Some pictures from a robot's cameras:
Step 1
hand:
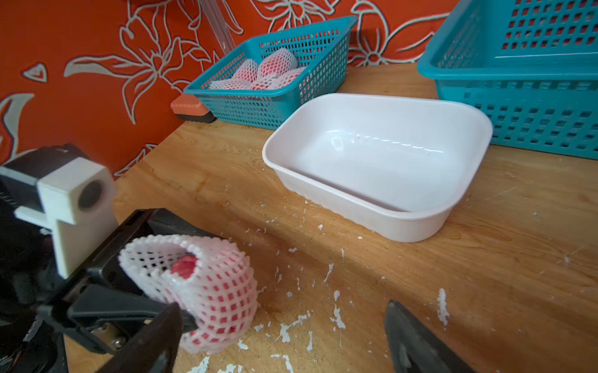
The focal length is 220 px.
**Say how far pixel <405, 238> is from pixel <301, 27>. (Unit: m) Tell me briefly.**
About 0.503 meters apart.

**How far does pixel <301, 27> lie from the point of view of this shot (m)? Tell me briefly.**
0.524 meters.

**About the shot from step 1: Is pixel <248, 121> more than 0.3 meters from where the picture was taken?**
yep

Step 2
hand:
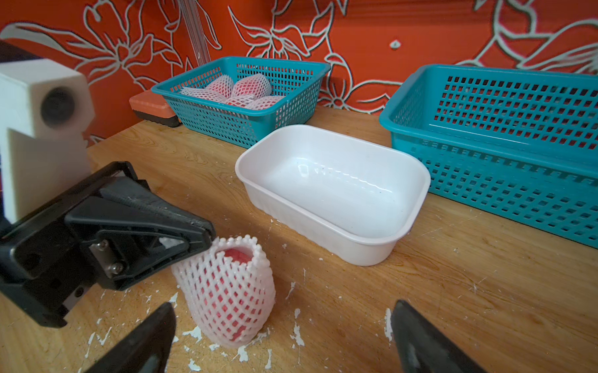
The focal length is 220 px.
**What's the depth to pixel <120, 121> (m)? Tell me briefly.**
0.633 meters, roughly.

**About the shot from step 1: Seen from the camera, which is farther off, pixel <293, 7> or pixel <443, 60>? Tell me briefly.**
Pixel <293, 7> is farther.

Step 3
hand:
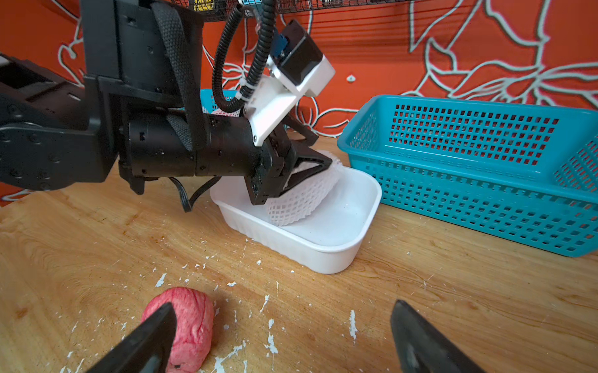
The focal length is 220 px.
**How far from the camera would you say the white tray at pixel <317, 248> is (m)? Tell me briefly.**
It's about 0.253 meters away.

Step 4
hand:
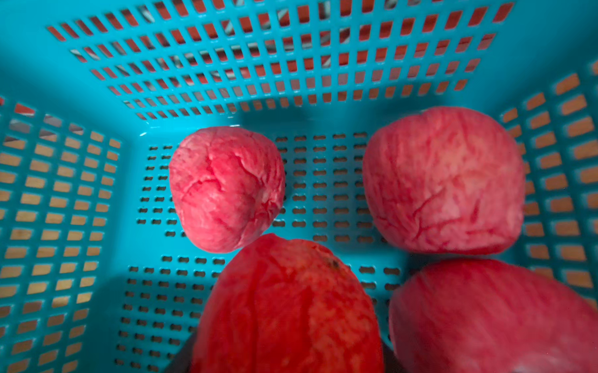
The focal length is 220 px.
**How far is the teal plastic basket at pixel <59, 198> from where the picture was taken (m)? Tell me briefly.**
Roughly 0.149 meters.

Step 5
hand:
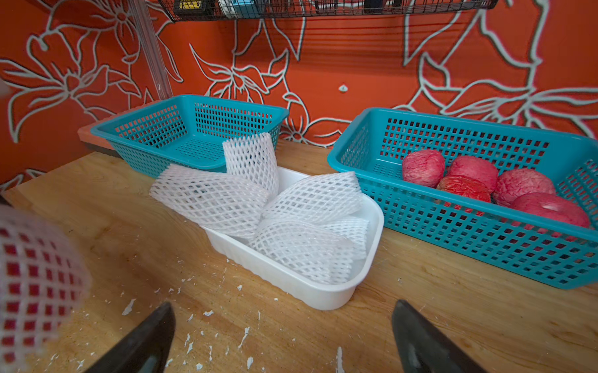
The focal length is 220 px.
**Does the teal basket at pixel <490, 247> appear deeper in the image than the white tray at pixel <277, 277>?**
yep

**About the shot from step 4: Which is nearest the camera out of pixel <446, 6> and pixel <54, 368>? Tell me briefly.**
I'd say pixel <446, 6>.

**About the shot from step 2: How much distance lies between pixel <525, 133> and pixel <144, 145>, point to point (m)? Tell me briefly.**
Approximately 0.794 meters.

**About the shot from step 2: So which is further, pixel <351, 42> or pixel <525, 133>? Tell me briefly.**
It's pixel <351, 42>.

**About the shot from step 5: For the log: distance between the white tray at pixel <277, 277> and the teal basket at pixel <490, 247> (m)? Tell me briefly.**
I get 0.272 meters.

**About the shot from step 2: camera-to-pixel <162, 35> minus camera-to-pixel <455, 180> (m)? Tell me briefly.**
Roughly 0.357 meters farther from the camera.

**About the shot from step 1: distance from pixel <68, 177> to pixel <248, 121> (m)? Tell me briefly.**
~0.382 meters

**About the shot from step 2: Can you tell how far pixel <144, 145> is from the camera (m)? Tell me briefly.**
Depth: 0.530 meters.

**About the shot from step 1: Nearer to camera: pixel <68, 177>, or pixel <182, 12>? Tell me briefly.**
Pixel <68, 177> is nearer the lens.

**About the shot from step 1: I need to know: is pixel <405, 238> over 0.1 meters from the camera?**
yep

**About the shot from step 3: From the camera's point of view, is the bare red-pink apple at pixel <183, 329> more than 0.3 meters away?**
nope

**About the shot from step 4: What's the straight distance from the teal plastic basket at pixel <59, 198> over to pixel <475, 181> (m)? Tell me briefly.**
The distance is about 0.249 meters.

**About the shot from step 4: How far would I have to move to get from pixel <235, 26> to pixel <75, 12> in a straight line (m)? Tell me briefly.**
Somewhere around 0.090 meters.

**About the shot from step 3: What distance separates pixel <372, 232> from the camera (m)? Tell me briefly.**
Pixel <372, 232> sits about 0.354 meters away.

